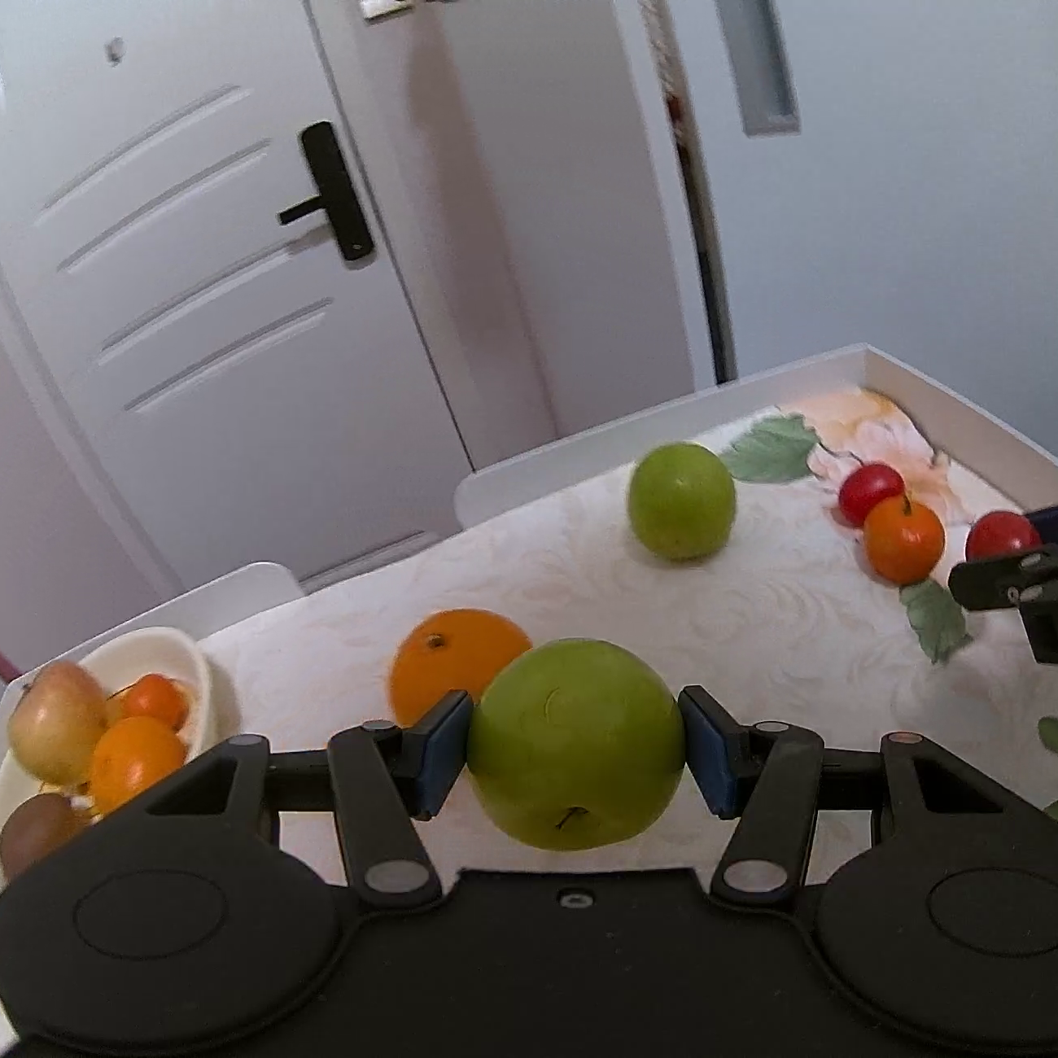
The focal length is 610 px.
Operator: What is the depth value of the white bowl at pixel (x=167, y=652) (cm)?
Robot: 29.1cm.
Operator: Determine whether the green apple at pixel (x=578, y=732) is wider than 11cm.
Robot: No.
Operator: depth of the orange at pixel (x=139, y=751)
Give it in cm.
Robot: 20.5cm.
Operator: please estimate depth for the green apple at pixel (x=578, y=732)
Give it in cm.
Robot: 12.2cm.
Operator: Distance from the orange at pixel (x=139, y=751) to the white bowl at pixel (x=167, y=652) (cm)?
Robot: 10.3cm.
